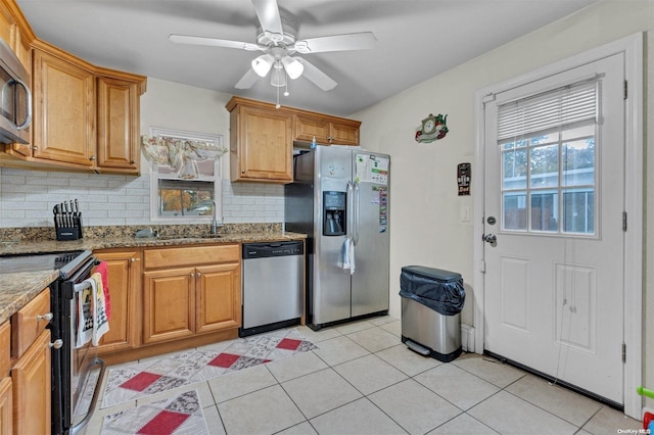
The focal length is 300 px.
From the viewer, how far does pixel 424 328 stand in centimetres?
252

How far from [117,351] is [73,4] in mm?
2424

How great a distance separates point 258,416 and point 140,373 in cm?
107

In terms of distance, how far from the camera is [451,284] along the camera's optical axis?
2.39 meters

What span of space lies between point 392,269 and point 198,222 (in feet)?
7.17

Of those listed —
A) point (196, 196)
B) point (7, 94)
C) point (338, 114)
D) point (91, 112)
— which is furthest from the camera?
point (338, 114)

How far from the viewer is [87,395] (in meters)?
1.85

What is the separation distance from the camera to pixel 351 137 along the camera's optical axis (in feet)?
12.6

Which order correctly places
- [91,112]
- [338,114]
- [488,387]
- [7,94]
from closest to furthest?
[7,94], [488,387], [91,112], [338,114]

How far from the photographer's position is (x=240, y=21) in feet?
6.76

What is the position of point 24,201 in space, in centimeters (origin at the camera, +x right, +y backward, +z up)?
(-248, -246, 13)

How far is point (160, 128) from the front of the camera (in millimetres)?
2984

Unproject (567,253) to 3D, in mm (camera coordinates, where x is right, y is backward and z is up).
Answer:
(1618, -2025, -244)

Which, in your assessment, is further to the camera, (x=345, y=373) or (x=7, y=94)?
(x=345, y=373)

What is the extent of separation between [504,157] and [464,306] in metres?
1.30

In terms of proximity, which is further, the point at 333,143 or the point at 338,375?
the point at 333,143

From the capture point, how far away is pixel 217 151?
3.24 m

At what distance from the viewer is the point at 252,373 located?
2221 mm

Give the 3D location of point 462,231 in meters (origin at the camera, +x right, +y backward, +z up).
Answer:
(1.19, -2.66, -0.12)

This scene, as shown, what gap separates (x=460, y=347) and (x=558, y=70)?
2183mm

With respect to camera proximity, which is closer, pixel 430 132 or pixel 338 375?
pixel 338 375

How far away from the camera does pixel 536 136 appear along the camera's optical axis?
2.18m

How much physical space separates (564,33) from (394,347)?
266 cm
